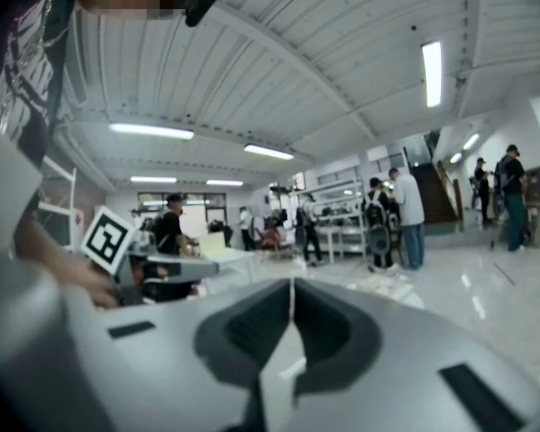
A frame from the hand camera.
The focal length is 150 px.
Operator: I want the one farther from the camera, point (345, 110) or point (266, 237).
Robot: Point (266, 237).
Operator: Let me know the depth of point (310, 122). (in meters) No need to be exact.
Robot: 2.6m.
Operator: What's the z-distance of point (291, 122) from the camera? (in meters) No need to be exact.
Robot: 2.6m.
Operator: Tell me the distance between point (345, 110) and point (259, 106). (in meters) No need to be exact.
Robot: 1.4m.
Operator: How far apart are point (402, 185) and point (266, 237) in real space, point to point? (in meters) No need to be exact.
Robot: 3.5m.
